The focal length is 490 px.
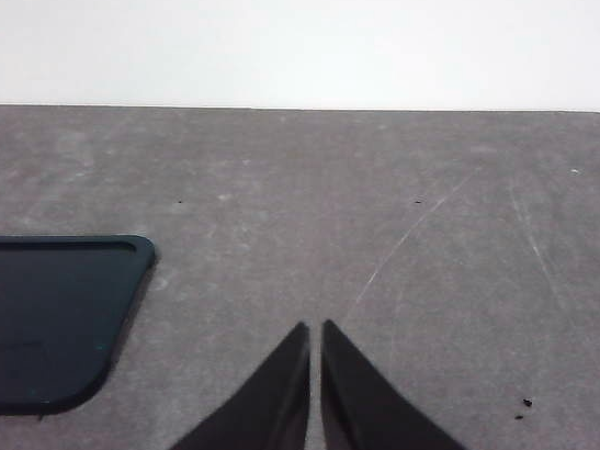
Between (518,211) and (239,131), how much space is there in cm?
33.8

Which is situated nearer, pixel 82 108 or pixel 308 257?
pixel 308 257

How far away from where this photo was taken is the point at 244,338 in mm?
306

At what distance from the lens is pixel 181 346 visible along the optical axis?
0.984ft

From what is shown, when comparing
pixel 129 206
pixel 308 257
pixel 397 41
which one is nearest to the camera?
pixel 308 257

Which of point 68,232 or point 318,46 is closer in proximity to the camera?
point 68,232

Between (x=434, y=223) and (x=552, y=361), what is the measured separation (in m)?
0.163

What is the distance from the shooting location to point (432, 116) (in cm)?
68.1

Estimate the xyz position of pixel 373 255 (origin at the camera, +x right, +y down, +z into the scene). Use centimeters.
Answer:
(5.8, 2.4, 38.6)

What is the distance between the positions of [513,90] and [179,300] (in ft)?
1.828

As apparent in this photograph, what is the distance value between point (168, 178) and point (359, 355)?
0.428 metres

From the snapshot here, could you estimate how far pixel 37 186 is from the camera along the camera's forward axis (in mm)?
477

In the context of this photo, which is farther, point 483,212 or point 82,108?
point 82,108

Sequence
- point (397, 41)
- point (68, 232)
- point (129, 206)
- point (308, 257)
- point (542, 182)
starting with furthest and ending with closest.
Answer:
point (397, 41) → point (542, 182) → point (129, 206) → point (68, 232) → point (308, 257)

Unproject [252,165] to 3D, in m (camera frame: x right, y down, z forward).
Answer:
(-0.051, -0.064, 0.531)

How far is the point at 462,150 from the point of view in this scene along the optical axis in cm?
57.8

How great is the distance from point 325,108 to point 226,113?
136 mm

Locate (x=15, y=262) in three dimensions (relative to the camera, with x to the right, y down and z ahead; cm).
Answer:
(-20.6, 2.7, 36.7)

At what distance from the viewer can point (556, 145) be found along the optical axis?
59.9 centimetres

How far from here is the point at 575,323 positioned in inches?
12.71

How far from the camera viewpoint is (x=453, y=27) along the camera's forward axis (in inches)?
24.94

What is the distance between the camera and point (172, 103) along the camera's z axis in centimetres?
68.4

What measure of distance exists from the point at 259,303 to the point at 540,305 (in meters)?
0.192
